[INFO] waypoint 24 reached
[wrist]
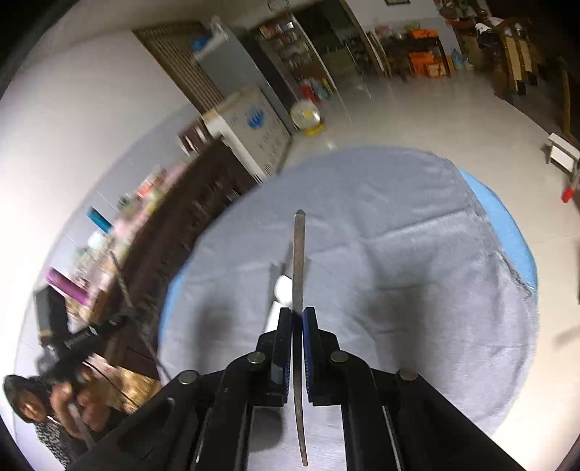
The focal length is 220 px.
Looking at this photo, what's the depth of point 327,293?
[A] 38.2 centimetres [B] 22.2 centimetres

[A]

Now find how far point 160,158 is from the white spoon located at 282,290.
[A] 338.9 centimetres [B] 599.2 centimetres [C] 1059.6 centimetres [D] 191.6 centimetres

[D]

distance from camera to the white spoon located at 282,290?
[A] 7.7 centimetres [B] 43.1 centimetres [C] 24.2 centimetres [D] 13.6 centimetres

[B]

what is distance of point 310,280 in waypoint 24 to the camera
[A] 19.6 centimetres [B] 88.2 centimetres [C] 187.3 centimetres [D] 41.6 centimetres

[D]

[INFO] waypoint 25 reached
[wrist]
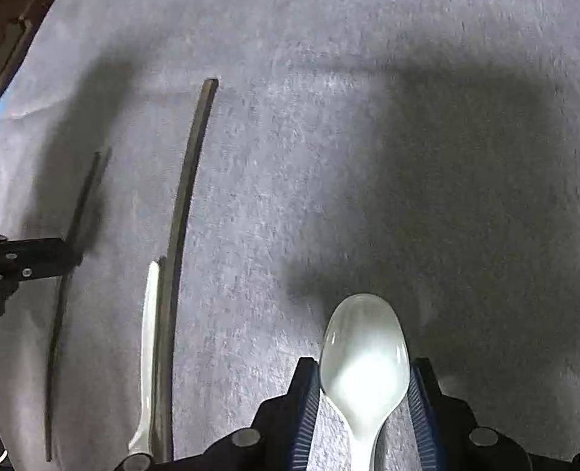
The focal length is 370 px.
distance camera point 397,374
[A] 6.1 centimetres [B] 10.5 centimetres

[B]

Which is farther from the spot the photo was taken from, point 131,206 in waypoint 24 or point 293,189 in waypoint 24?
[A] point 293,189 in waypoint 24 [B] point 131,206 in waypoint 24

[B]

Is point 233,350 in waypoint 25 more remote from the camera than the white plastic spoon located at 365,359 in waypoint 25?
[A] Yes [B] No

[A]

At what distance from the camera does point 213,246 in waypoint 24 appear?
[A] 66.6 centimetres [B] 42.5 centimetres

[A]

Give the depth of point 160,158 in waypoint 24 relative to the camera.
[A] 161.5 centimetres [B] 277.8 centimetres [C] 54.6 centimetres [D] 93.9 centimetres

[A]

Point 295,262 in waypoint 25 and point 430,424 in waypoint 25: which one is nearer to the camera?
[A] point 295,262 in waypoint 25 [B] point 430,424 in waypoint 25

[B]

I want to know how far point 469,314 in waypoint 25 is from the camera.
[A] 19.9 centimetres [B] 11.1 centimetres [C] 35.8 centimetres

[B]

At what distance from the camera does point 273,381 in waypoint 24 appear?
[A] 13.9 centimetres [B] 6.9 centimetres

[B]

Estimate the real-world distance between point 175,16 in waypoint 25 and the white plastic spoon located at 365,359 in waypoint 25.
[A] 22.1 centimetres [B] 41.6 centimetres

[A]

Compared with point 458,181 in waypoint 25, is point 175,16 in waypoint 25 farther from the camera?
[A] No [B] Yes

[B]

